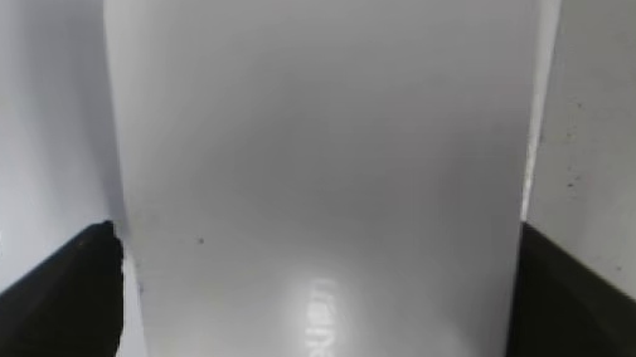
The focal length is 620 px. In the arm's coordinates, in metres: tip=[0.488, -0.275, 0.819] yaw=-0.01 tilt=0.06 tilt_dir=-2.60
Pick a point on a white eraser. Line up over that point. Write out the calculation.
White eraser: pixel (319, 167)
Spot straight below the gripper: (301, 261)
Error right in the image: about 0.003 m
Error up in the image: about 0.029 m
Image right, in the arm's axes = (cos(yaw), sin(yaw)) = (cos(-0.01), sin(-0.01)) = (1.000, -0.010)
Image up, in the arm's axes = (-sin(yaw), cos(yaw)) = (0.010, 1.000)
Move = error right * image right + error up * image up = 0.003 * (1.000, -0.010) + 0.029 * (0.010, 1.000) = (0.003, 0.029) m
Goal = tip + move = (0.488, -0.275) + (0.003, 0.029) = (0.491, -0.246) m
Length of the move = sqrt(0.003^2 + 0.029^2) = 0.029 m
Lined up already (within 0.02 m)? 0.029 >= 0.02, so no
